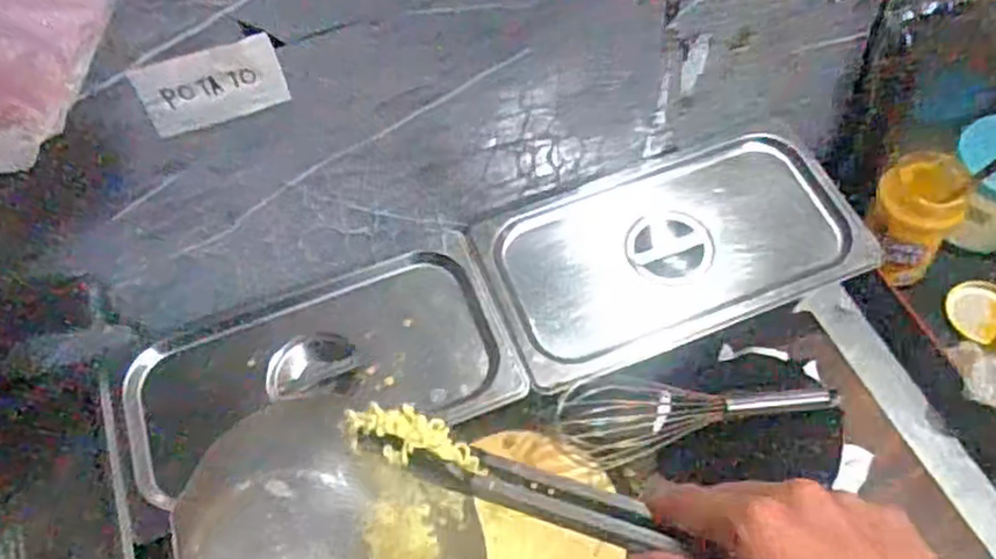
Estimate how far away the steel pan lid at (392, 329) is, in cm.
65.1
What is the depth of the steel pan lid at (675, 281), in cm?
68.6
